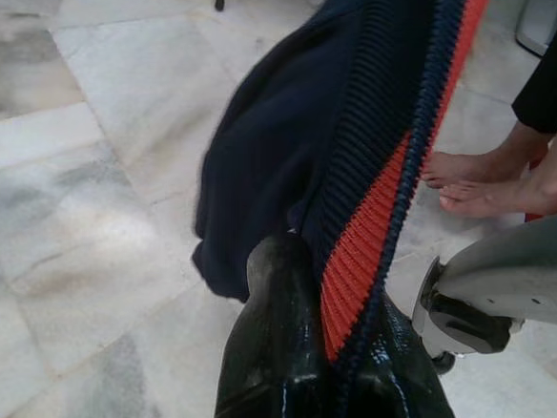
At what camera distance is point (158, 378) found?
0.668 meters

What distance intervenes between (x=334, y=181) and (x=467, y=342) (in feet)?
1.386

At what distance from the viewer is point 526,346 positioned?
0.762 meters

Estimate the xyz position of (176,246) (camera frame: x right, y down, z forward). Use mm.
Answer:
(-201, 75, 768)

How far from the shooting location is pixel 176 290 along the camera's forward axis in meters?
0.732

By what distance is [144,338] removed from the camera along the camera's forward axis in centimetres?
69.2

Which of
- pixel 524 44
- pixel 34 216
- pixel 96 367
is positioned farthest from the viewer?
pixel 524 44

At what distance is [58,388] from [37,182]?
1.330ft

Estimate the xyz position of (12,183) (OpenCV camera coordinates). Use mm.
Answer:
(-542, -52, 783)

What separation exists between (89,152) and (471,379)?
896 millimetres

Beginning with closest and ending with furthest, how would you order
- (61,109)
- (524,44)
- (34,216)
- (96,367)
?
(96,367), (34,216), (61,109), (524,44)

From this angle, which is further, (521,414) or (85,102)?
(85,102)

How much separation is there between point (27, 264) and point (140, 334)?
0.257 meters

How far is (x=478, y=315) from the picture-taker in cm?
38.4

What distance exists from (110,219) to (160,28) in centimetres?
52.5

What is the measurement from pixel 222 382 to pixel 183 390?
68.3cm

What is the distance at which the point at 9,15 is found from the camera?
0.952 meters

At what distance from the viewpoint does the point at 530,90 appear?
70.2cm

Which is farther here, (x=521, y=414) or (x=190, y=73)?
(x=190, y=73)

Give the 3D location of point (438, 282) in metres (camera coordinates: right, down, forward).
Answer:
(0.174, 0.079, 0.420)

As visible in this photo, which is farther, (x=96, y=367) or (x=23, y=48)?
(x=23, y=48)

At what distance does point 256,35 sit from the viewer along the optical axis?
1.011 meters

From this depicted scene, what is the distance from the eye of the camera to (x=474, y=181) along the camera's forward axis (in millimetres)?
822
